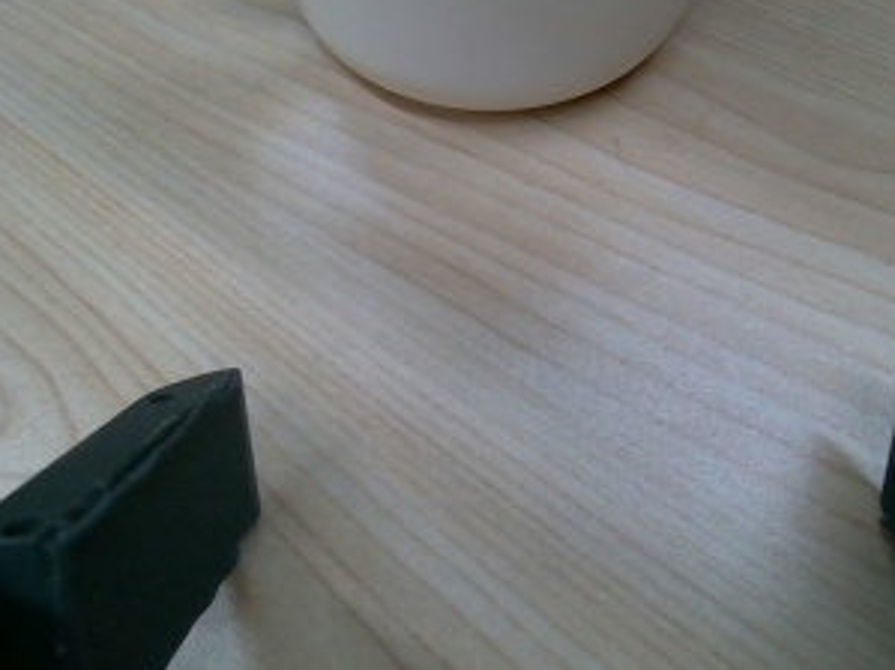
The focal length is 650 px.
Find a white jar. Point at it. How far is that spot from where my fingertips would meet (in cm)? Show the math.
Where the fingertips would meet: at (561, 390), depth ≈ 11.2 cm
White jar: at (474, 46), depth ≈ 11.3 cm
Ahead = object depth - fingertip depth = 11.3 - 11.2 = 0.1 cm
Right of the fingertips ≈ -1.5 cm
Down from the fingertips ≈ -6.0 cm
Total distance = √(ahead² + right² + down²) = √(0.1² + (-1.5)² + (-6.0)²) = 6.2 cm
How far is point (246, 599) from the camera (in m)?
0.089
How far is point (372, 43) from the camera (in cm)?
11.9
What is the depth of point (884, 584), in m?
0.090
